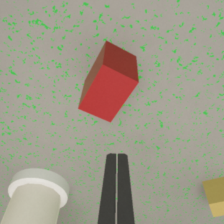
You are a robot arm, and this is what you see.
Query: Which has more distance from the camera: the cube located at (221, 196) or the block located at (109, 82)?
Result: The cube.
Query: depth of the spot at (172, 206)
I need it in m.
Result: Roughly 0.407 m.
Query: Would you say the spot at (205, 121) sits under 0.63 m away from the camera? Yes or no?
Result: Yes.
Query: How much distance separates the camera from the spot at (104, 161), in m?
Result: Roughly 0.341 m.
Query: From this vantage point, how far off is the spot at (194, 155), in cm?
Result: Roughly 32.6 cm.
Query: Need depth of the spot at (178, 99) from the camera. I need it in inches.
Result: Roughly 10.6 in.
